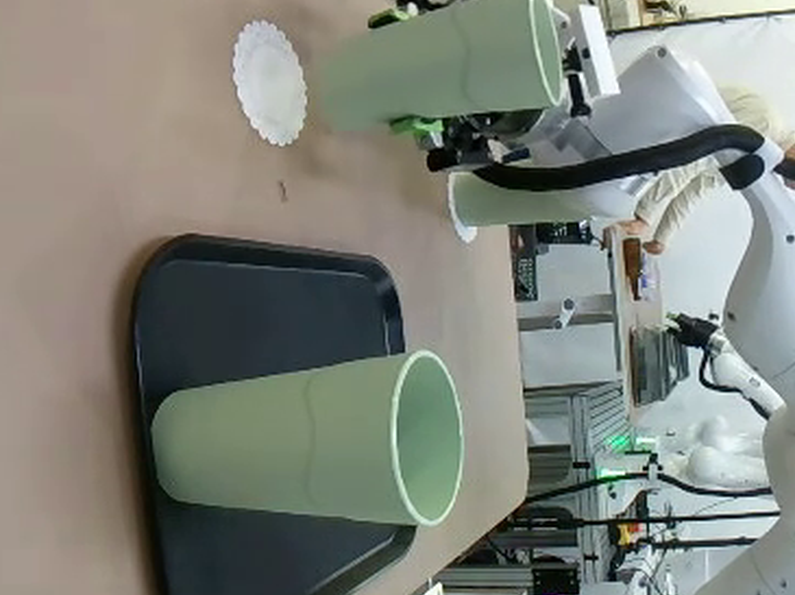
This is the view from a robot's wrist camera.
what move in the camera's directions, left/right, up/down and forward/back, gets the cup at (360,439) to where the black tray at (225,310) is? Report lengths in centimetres. Use signs: + is right and down and forward. Answer: (-11.3, -7.4, 13.5)
Compared with 4 centimetres, is the cup wider? Answer: yes
